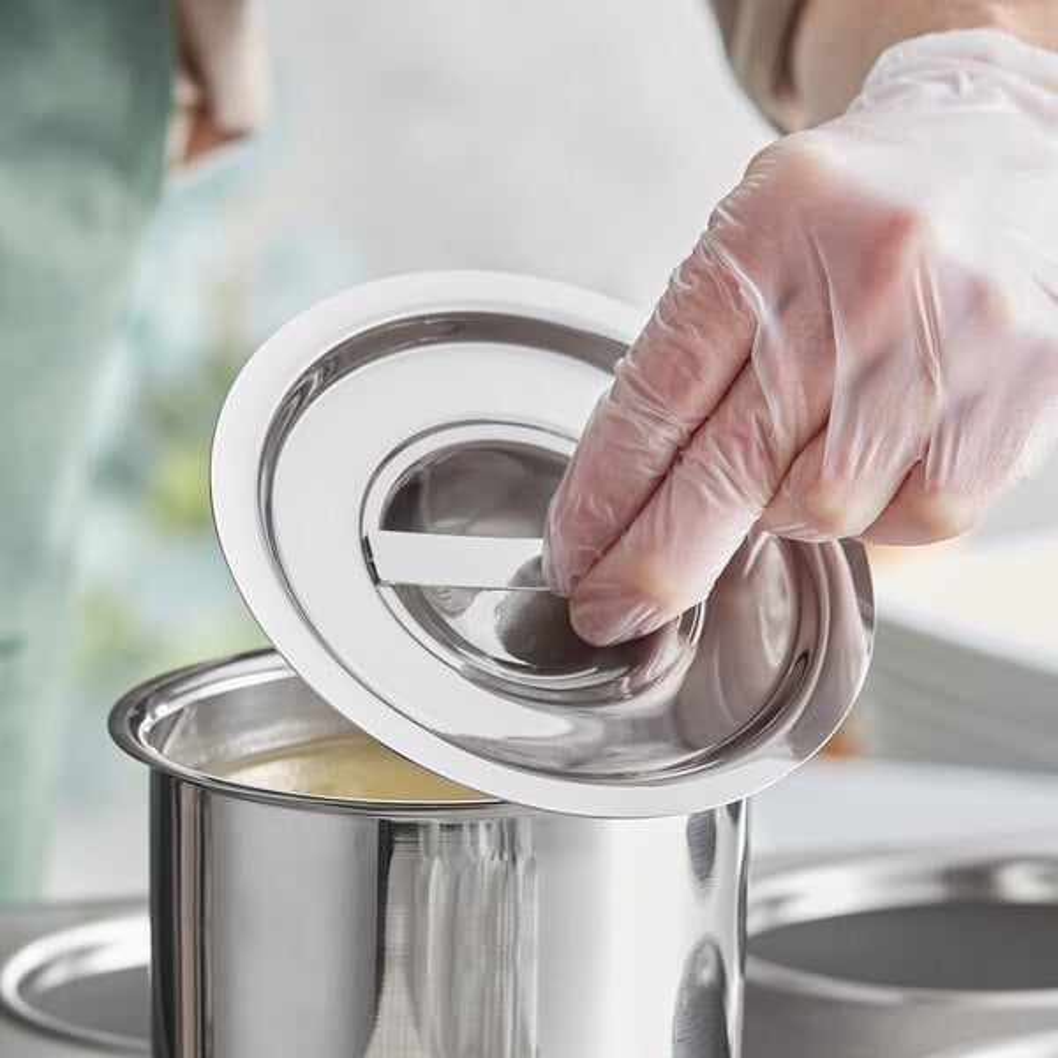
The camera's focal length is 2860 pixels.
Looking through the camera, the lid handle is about 0.59 metres away.
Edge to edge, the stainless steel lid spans 0.14 metres.
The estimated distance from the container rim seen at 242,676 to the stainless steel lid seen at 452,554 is 0.05 metres.
